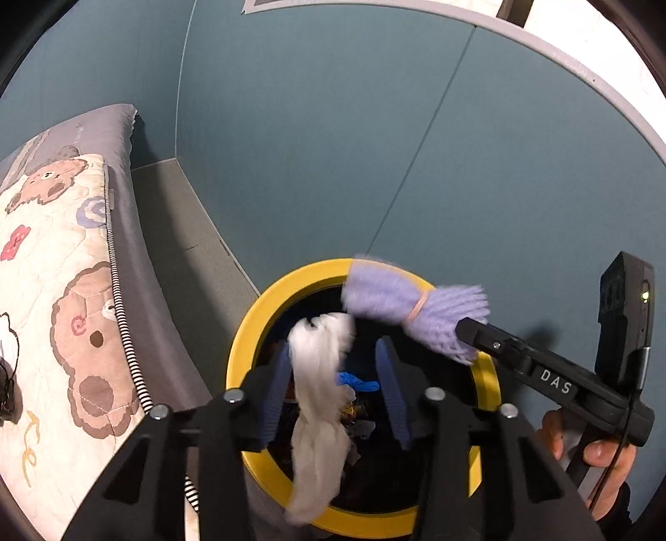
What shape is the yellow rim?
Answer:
The yellow rim is round, like a ring.
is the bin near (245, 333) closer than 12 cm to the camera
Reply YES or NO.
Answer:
NO
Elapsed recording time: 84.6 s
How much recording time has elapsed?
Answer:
84.6 seconds
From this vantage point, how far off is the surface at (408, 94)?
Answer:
25.8 cm
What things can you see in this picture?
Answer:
There is a bed with a cartoon animal quilt, a yellow-rimmed bin, a white crumpled tissue-like piece, a purple fringed bundle, a black gripper, a hand and blue-grey wall panels.
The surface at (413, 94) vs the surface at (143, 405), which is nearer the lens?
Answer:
the surface at (143, 405)
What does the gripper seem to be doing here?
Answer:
It seems to be dropping a crumpled white piece, likely a tissue, into a bin.
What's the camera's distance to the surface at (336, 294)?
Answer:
27.4 cm
